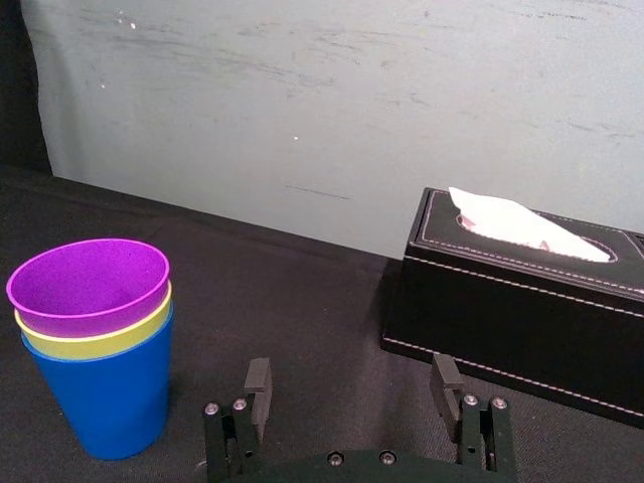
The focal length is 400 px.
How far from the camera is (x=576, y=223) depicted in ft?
1.100

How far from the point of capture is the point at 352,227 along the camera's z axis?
727 millimetres

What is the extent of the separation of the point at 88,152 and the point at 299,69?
0.515 metres

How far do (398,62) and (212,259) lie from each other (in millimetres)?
407

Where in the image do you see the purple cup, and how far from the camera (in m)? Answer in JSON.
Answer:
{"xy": [89, 283], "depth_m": 0.203}

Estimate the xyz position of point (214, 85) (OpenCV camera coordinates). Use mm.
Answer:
(-193, -284, 687)

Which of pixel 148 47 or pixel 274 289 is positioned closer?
pixel 274 289

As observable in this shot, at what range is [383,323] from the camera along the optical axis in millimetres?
339

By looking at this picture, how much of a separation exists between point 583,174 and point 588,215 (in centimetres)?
6.7

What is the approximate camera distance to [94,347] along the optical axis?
6.33 inches

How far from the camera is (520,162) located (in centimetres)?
59.0

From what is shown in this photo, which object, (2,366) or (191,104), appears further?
(191,104)

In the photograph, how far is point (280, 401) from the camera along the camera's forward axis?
25.6cm

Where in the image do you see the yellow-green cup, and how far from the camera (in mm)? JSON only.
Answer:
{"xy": [96, 343], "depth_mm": 161}

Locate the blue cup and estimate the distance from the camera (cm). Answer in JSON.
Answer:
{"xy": [106, 404], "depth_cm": 18.0}

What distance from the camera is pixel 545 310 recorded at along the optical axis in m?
0.253

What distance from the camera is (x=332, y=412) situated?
0.254 m

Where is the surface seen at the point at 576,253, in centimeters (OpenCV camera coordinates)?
(17.7, 0.4, 27.8)

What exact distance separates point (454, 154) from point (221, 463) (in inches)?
22.71

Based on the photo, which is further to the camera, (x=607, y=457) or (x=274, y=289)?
(x=274, y=289)
